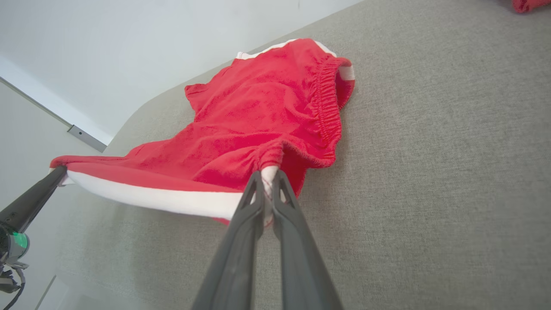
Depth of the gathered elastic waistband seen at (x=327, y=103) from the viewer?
7.2 inches.
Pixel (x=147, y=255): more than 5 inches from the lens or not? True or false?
True.
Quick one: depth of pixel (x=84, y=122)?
40.7 inches.
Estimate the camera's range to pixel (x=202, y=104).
13.6 inches.
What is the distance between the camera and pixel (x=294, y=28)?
21.5 inches.
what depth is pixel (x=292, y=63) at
10.6 inches.
